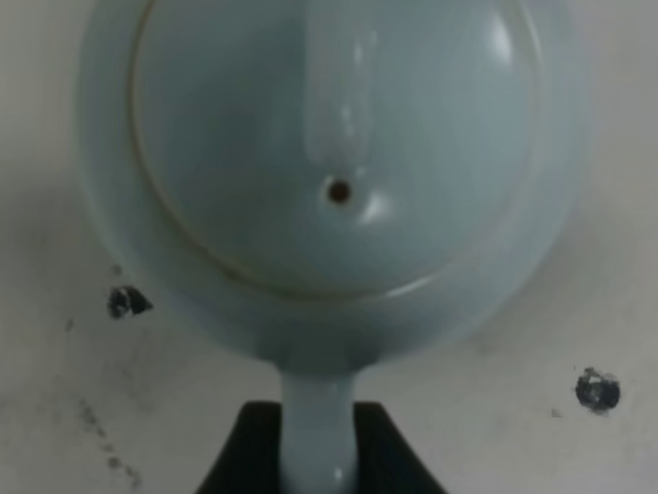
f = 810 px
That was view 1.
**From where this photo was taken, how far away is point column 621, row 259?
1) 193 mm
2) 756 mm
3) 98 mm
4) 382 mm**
1

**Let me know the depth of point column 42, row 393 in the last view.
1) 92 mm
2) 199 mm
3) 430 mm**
2

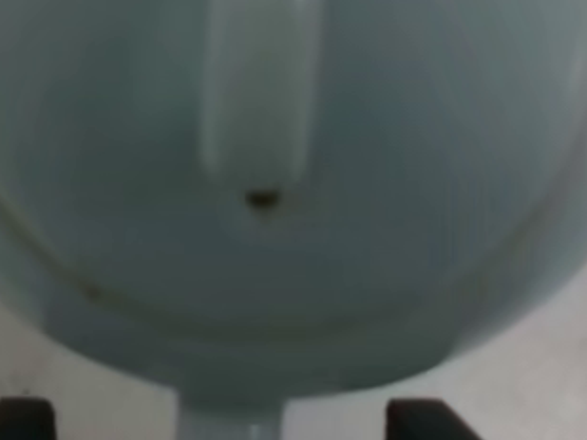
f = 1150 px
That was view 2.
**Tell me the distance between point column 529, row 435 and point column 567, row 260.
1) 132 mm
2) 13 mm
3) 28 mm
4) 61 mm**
3

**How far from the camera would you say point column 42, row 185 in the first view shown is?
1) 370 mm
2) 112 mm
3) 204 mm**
3

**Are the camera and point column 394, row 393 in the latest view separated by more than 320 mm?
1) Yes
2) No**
2

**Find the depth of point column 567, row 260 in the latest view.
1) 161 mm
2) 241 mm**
1

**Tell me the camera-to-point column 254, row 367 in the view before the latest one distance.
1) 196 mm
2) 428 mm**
1

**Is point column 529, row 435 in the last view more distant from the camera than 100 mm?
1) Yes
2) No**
1

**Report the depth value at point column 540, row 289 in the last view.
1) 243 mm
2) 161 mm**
2

